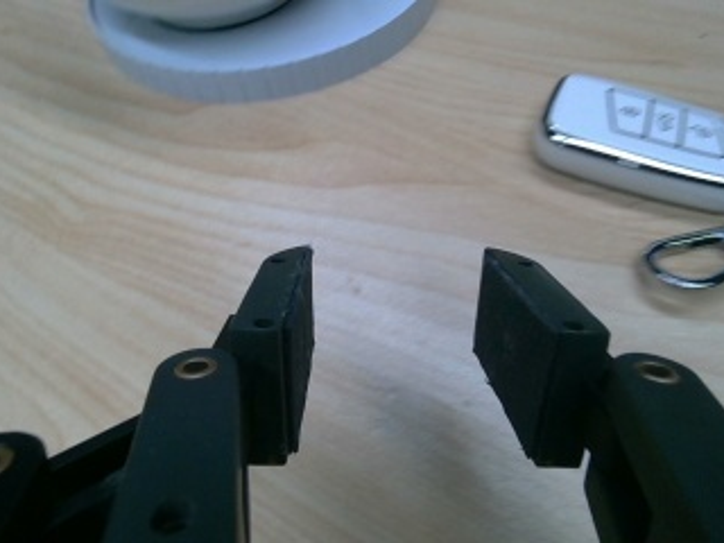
**Question:** Is it point 184,222 or point 374,75 that's closer to the camera?
**Answer:** Point 184,222

**Question:** Is it point 220,121 or point 661,392 that's closer to the camera?
**Answer:** Point 661,392

**Question:** Is it point 250,152 or point 630,385 that's closer to the camera?
**Answer:** Point 630,385

**Question:** I want to know how far point 250,152 is from point 661,392.
**Answer:** Approx. 158 mm

**Question:** What's the camera's distance to point 535,315?
**Answer:** Approx. 78 mm

**Question:** What's the straight distance from point 630,385 over to point 374,75?
**Answer:** Approx. 172 mm

**Question:** Q: distance between point 535,315 and point 220,121?
**Answer:** Approx. 160 mm

